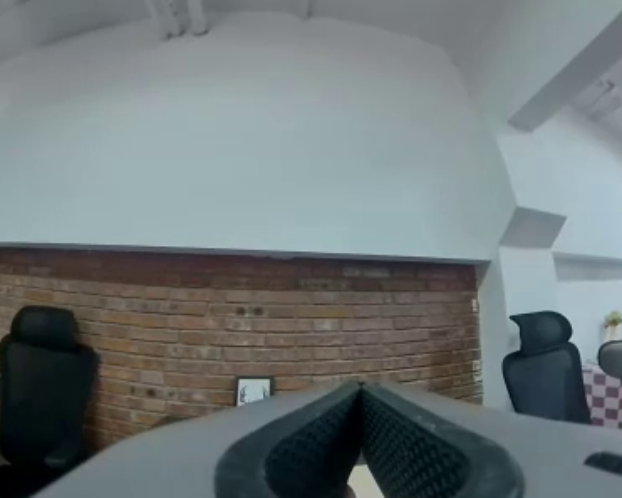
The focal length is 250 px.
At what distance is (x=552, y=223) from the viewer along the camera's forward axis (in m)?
0.88

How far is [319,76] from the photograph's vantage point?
1.22 metres

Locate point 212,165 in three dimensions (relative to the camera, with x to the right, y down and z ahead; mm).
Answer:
(-418, -350, 1028)

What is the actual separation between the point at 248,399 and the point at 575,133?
2.65 meters

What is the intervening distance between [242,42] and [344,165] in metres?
1.04

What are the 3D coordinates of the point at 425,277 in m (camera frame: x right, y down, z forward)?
(0.528, 0.132, 1.089)

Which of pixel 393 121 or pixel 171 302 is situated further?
pixel 393 121

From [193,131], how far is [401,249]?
1.05m

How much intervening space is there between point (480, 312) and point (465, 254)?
0.33 metres

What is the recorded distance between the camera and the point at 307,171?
3.417ft

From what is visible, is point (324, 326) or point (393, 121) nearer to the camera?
point (324, 326)

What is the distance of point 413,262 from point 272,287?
645 millimetres

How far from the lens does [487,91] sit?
1.13m

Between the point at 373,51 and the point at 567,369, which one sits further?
the point at 373,51

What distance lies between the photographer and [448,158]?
112.1cm

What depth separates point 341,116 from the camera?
1140 mm

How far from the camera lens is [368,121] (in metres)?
1.14

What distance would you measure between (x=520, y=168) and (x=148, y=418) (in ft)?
6.47

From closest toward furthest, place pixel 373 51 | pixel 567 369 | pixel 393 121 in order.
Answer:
pixel 567 369 < pixel 393 121 < pixel 373 51

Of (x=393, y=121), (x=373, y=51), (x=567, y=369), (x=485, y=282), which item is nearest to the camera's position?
(x=567, y=369)

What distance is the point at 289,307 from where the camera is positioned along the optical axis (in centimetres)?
102.4

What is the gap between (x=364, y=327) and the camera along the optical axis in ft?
3.33

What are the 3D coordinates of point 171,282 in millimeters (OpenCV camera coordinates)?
(-590, 135, 1023)
